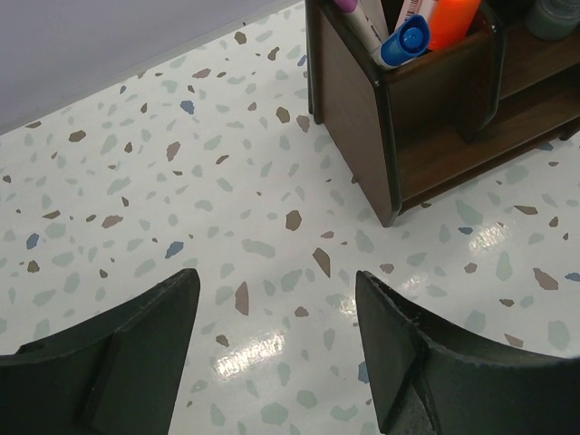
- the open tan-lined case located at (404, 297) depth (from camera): not visible
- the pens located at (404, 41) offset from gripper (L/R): 6.0 centimetres right
